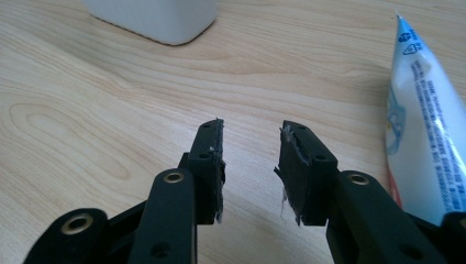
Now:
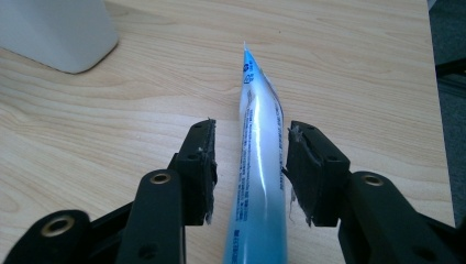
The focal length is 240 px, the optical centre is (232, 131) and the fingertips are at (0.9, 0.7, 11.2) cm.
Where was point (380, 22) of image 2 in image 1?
out of view
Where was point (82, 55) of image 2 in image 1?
[187, 26]
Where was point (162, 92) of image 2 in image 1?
[271, 70]
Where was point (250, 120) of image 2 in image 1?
[432, 92]
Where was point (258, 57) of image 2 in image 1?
[374, 42]
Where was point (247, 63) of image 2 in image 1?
[407, 32]
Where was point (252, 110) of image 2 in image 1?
[431, 81]
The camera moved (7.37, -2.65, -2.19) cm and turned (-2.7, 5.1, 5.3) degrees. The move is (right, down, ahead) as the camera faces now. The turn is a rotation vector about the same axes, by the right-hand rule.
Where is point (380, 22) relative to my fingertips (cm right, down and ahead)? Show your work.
Match in image 1: out of view, so can't triangulate
Estimated depth ≈ 27.3 cm
Right of the camera ≈ 17.1 cm
Down from the camera ≈ -12.6 cm
From the fingertips = (right, down, depth) − fingertips = (17.1, -12.6, 27.3) − (0.9, 0.7, 11.2) = (16.2, -13.3, 16.1) cm
Would closing now pinch that exact spot? no
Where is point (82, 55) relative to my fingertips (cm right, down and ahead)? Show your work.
Match in image 1: (187, 26)
Lens distortion: small
With the camera's turn undone = (187, 26) rotated by (2.7, -5.1, -5.3) degrees = (153, 15)
Shift in x = 153 − 82 = 71 px
Pixels from centre = 153 − 232 = -79 px
Depth = (focal length × move right − pixels from centre × move ahead) / shift = (240 × 7.37 − (-79) × (-2.19)) / 71 = (1768.8 − 173.01) / 71 = 1595.79 / 71 = 22.5 cm
Right of the camera ≈ -14.2 cm
Down from the camera ≈ -7.2 cm
From the fingertips = (right, down, depth) − fingertips = (-14.2, -7.2, 22.5) − (0.9, 0.7, 11.2) = (-15.1, -7.9, 11.3) cm
Would closing now pinch that exact spot? no
